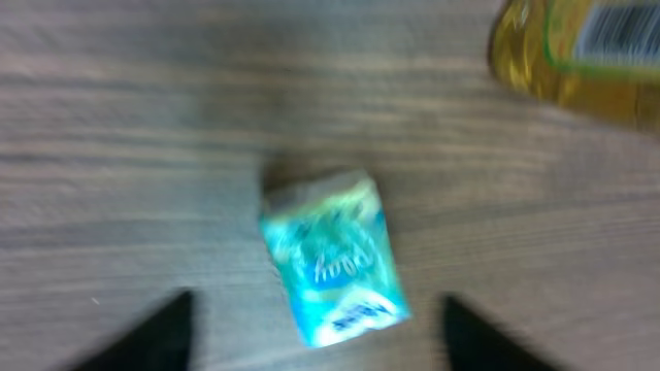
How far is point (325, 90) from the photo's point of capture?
14.3 centimetres

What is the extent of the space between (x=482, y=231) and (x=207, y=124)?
6.06 inches

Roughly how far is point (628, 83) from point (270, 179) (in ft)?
0.426

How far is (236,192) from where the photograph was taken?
15.5cm

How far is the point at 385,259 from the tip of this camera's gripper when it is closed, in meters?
0.062

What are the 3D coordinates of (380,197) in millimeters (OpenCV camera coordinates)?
(27, 7, 168)

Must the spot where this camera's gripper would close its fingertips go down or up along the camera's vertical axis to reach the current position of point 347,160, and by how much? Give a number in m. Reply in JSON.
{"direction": "up", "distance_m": 0.046}

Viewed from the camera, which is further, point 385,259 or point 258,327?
point 258,327

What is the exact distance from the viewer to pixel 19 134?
0.131m

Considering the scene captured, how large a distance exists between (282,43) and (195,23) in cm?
3.3

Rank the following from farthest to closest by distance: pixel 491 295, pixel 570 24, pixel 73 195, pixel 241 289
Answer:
pixel 491 295, pixel 241 289, pixel 73 195, pixel 570 24

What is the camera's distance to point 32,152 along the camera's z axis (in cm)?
13.5

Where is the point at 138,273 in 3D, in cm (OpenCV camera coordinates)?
(-9.3, 4.4, 16.5)

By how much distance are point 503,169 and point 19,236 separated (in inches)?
9.16

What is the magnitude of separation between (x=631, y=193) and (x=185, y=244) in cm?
25.0

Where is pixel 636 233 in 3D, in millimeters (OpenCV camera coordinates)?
(193, 31, 207)

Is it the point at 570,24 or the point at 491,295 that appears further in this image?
the point at 491,295

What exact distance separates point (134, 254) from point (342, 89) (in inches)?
4.93

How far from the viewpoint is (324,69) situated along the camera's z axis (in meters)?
0.140

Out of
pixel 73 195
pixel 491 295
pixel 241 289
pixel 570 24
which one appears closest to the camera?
pixel 570 24

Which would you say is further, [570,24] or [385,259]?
[385,259]

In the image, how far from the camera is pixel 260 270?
0.175 metres

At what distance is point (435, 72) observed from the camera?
14.7 centimetres

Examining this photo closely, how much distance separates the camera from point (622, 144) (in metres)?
0.178

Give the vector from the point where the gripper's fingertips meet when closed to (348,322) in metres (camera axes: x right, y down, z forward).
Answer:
(0.010, 0.030, 0.061)

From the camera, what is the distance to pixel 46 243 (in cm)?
15.1

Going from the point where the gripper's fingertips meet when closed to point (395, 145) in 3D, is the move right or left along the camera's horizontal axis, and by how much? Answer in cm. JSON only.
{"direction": "right", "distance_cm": 3.3}
